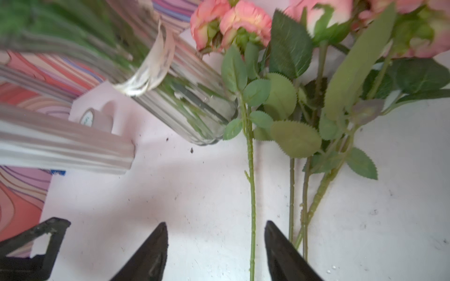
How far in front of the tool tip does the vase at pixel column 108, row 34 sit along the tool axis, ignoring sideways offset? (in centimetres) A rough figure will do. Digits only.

6

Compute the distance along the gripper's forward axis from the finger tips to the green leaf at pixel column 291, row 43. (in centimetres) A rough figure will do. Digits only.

11

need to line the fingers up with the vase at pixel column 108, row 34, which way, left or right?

left

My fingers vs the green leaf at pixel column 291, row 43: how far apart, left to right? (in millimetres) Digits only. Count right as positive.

70

